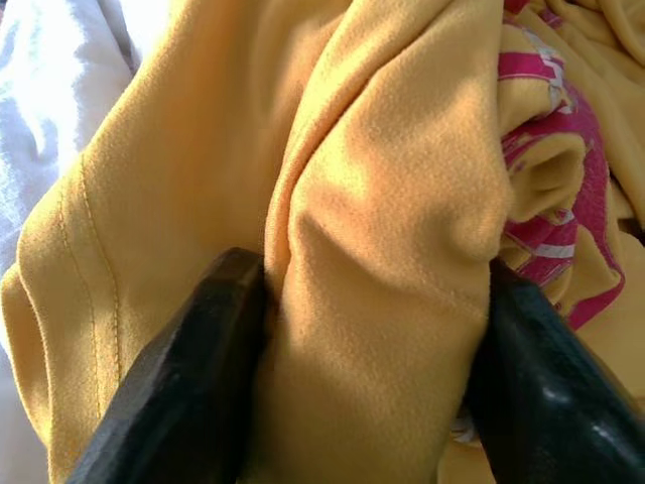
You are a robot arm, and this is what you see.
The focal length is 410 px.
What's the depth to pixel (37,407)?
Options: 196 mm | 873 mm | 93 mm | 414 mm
93 mm
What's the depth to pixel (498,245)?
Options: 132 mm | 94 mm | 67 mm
67 mm
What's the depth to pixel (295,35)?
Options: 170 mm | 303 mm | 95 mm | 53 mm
95 mm
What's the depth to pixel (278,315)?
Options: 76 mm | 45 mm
76 mm
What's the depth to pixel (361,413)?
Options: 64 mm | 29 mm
64 mm
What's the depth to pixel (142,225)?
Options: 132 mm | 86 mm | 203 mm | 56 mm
86 mm
